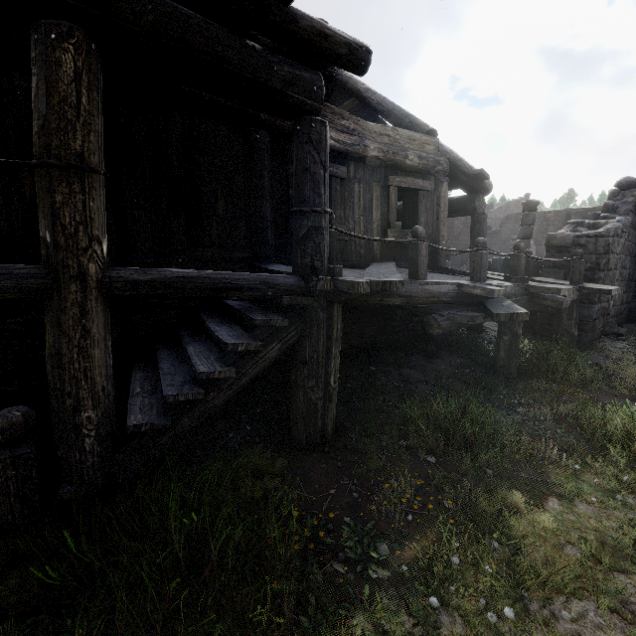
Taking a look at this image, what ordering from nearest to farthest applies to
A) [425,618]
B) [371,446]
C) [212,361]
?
[425,618] → [212,361] → [371,446]

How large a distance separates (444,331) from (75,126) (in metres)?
4.90

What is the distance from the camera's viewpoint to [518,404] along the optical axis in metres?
5.30

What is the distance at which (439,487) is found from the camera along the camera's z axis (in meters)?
3.45

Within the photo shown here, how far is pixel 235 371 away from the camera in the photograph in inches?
130

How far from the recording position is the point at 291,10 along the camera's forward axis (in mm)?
3064

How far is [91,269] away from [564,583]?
4.38 m

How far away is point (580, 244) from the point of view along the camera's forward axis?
862 centimetres

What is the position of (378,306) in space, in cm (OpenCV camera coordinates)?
(129, -24, 680)

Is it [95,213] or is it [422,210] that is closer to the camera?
[95,213]

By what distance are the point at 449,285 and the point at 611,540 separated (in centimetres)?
338

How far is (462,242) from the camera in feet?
107

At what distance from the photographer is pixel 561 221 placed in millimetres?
33312

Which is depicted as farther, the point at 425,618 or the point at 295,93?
the point at 295,93

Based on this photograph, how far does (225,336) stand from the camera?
3.62 metres

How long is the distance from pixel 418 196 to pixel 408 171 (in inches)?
23.6

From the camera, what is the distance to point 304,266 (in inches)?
148

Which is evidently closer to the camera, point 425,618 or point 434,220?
point 425,618

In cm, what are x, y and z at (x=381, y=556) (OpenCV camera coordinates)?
(51, 191, 256)

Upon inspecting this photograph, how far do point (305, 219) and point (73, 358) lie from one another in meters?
2.59

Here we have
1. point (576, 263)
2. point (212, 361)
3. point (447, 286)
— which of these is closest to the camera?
point (212, 361)

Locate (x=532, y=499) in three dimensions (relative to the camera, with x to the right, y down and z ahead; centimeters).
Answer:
(217, 184, 323)

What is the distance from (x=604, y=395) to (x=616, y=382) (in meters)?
0.67
